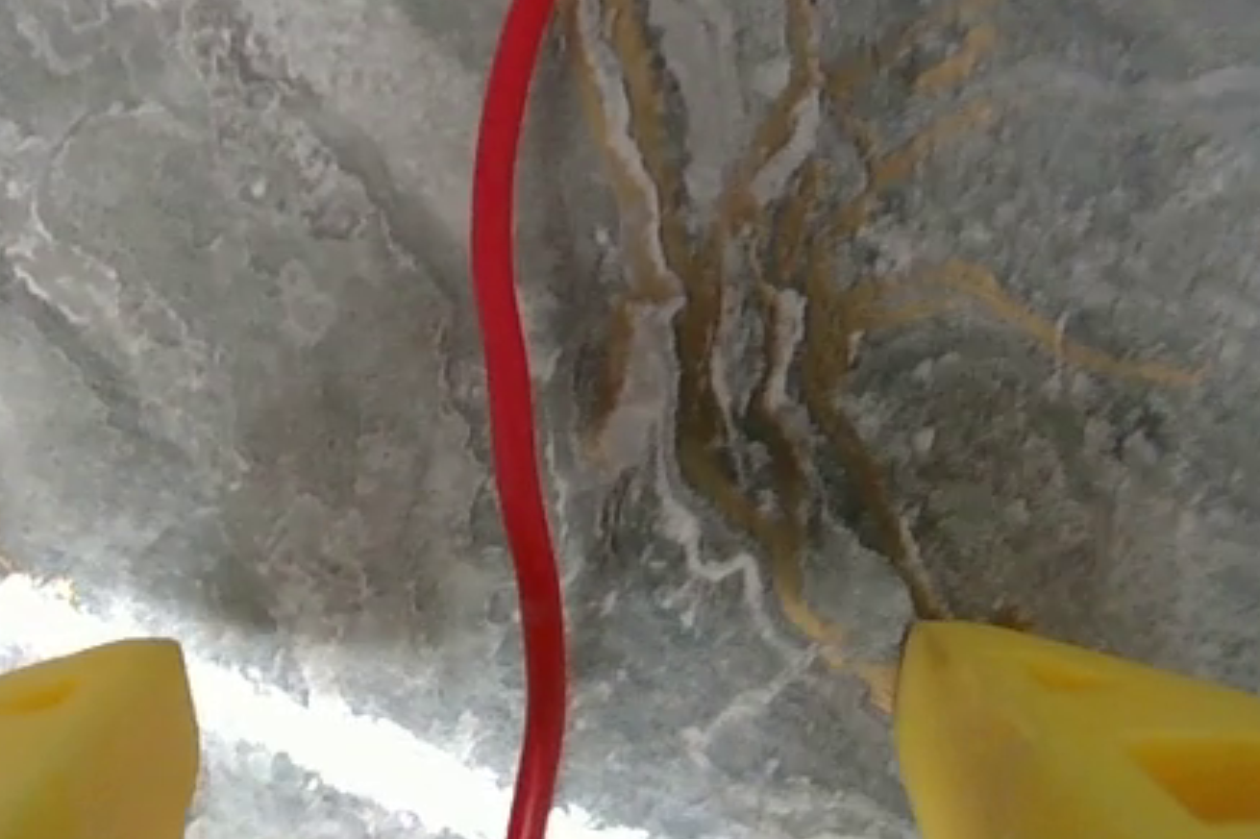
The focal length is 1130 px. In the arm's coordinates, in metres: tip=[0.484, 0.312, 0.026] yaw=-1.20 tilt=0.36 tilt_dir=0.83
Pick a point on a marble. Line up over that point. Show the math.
Marble: pixel (987, 194)
Going straight down, the gripper lands at: (555, 653)
Error right in the picture ≈ 0.035 m
Error up in the picture ≈ 0.039 m
Picture right, in the arm's axes = (cos(yaw), sin(yaw)) = (cos(-1.20), sin(-1.20)) = (0.362, -0.932)
Picture up, in the arm's axes = (-sin(yaw), cos(yaw)) = (0.932, 0.362)
Move = error right × picture right + error up × picture up = 0.035 × (0.362, -0.932) + 0.039 × (0.932, 0.362) = (0.049, -0.019) m
Target = tip + move = (0.484, 0.312) + (0.049, -0.019) = (0.533, 0.293) m
Length of the move = √(0.049² + (-0.019)²) = 0.053 m
Already lined up (within 0.02 m)? 0.053 ≥ 0.02, so no
